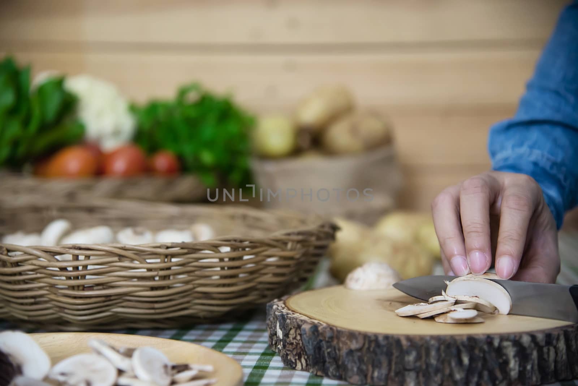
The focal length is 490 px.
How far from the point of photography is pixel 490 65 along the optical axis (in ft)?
5.74

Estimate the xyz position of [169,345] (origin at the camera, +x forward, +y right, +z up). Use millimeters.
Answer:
(523, -127, -162)

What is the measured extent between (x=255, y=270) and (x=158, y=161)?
804 mm

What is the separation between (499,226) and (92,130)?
3.75ft

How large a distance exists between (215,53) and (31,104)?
0.74 metres

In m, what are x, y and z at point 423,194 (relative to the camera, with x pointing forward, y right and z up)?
(1.80, 0.49, -0.01)

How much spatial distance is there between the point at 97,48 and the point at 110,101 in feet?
1.61

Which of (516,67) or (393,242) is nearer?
(393,242)

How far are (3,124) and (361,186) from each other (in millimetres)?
971

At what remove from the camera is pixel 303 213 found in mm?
1471

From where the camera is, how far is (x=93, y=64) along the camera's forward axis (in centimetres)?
182

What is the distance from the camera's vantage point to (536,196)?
661 millimetres

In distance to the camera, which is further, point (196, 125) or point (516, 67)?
point (516, 67)

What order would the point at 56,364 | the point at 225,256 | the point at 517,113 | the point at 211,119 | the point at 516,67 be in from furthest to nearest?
the point at 516,67 > the point at 211,119 > the point at 517,113 > the point at 225,256 > the point at 56,364

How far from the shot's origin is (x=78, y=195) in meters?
1.14

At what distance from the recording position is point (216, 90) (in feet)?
5.96

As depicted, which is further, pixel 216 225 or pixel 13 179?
pixel 13 179

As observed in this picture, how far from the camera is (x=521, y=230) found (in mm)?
585

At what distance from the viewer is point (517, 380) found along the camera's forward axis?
47 centimetres

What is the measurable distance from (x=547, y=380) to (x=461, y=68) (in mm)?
1469

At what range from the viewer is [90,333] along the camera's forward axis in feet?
1.81

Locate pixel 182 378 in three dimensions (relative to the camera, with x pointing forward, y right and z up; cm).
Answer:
(44, -10, -17)

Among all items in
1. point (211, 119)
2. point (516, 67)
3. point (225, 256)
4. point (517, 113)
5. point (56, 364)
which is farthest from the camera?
point (516, 67)
